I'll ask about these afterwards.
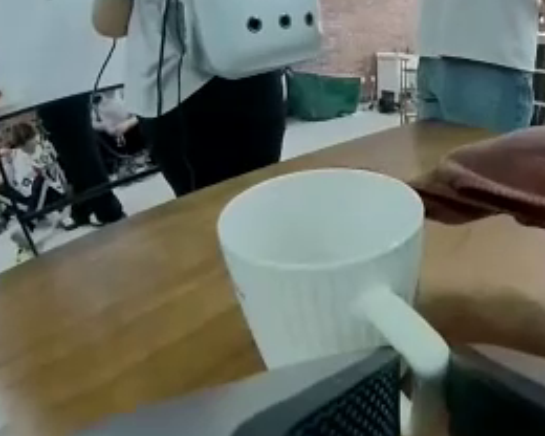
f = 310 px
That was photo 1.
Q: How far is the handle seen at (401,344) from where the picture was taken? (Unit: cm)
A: 10 cm
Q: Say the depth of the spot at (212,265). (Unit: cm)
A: 29 cm
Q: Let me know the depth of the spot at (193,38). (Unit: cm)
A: 68 cm
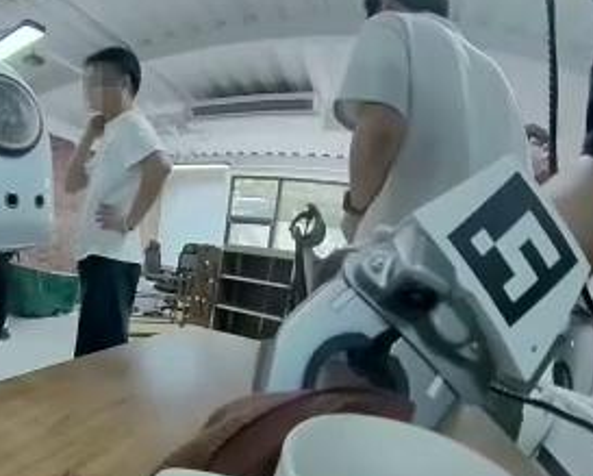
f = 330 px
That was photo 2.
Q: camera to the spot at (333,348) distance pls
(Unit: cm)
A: 17 cm
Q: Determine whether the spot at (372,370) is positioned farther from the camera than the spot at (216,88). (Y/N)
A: N
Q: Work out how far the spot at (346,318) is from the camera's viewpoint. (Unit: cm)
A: 17 cm
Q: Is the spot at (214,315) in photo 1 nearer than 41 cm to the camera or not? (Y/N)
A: Y
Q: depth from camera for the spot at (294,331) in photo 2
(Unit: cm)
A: 16 cm
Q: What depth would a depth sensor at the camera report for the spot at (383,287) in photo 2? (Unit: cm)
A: 17 cm
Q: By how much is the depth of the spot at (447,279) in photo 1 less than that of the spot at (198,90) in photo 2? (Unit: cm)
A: 315 cm
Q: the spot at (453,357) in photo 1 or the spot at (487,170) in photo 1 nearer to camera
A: the spot at (453,357) in photo 1
